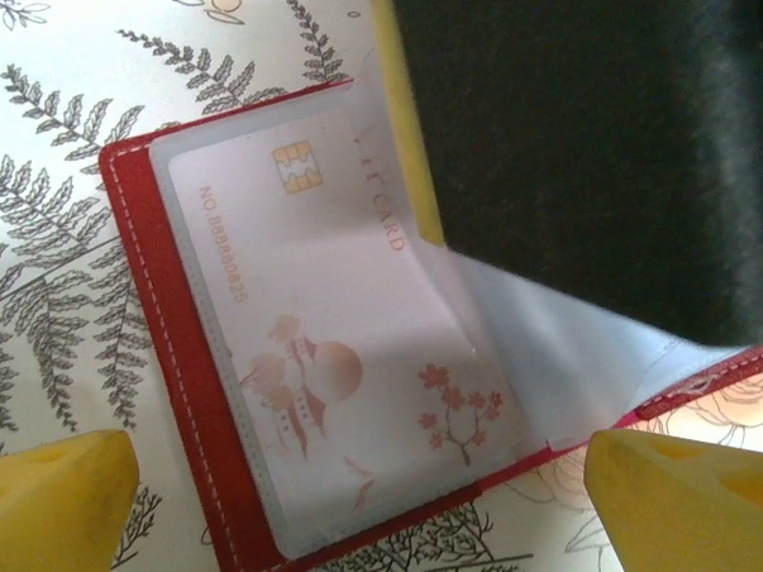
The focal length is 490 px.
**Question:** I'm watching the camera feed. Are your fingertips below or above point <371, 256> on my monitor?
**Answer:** below

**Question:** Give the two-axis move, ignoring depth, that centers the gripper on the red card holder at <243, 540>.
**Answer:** 2.9 centimetres to the left, 2.8 centimetres down

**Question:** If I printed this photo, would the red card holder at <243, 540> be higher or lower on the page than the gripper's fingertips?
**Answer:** lower

